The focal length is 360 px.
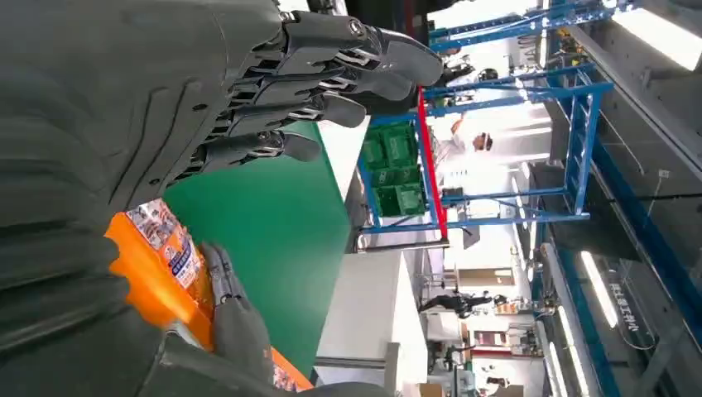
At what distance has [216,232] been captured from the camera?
44.8 centimetres

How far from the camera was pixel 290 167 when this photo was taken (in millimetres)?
660

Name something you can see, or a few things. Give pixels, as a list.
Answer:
- bottle (158, 265)

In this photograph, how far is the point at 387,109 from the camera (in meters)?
0.958
